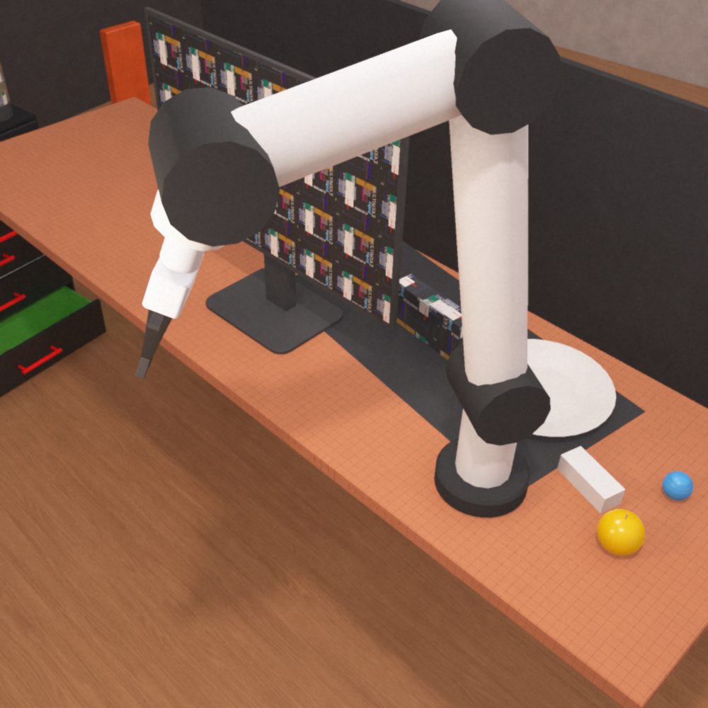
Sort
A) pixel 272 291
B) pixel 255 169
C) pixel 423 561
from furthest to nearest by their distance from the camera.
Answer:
pixel 423 561 > pixel 272 291 > pixel 255 169

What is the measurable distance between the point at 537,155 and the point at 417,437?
0.714m

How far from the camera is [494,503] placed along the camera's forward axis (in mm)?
1241

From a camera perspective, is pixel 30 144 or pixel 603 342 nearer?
pixel 603 342

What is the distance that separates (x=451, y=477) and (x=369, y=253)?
0.361 meters

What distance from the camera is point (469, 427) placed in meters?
1.208

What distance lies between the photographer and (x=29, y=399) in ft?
8.193

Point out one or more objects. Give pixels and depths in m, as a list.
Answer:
- block (590, 479): 1.282 m
- ball (677, 486): 1.270 m

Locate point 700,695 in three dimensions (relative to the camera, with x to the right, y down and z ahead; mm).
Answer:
(733, 722, 1855)

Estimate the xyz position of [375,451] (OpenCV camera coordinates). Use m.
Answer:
(0.033, 0.151, 1.359)

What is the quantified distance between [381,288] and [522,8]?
3.821m

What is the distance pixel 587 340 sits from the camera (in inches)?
74.87

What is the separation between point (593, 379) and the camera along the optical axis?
4.842ft

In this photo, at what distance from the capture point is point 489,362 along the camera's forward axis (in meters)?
1.103

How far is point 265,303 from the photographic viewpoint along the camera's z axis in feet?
5.329

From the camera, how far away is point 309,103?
0.804 m

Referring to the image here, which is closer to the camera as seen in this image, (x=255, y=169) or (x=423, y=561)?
(x=255, y=169)

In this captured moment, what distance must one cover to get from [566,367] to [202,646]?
101.5 cm
